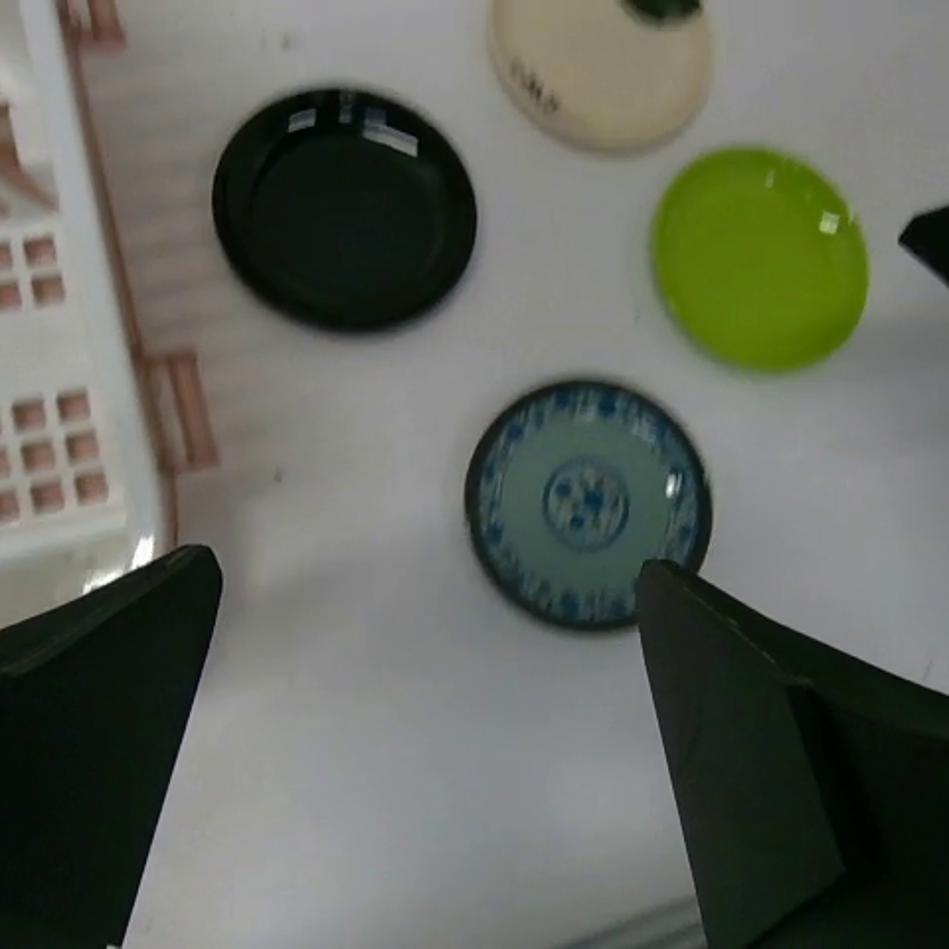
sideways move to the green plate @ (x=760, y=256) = Right: 0.201 m.
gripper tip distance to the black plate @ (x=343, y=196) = 0.357 m.
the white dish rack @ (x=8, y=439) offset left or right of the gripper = Left: 0.225 m.
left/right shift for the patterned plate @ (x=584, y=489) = Right: 0.081 m.
